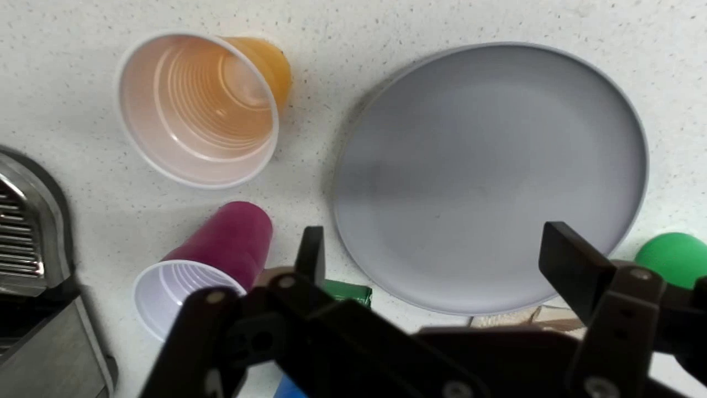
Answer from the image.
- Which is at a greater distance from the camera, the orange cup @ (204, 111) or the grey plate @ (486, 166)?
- The grey plate.
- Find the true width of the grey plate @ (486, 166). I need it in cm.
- About 26.9 cm.
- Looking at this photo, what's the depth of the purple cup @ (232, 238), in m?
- About 0.316 m.
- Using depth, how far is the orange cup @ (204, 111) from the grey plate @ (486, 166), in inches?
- About 9.1 in.
